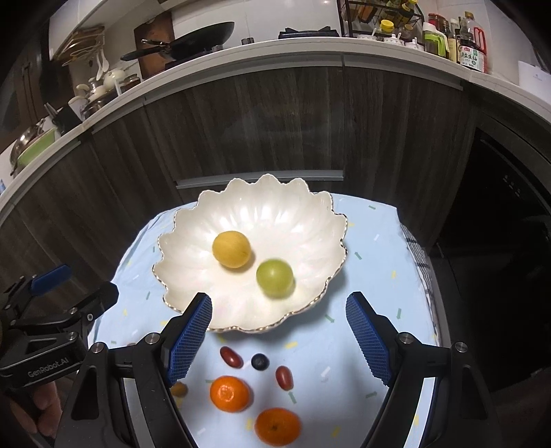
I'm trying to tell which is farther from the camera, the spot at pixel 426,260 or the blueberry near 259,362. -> The spot at pixel 426,260.
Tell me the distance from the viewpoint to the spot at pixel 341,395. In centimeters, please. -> 18.4cm.
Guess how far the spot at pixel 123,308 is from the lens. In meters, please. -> 0.290m.
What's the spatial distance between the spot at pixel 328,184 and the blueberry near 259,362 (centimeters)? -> 54.4cm.
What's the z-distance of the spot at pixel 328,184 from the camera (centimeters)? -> 63.0cm.
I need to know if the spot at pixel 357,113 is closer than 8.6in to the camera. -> Nope.
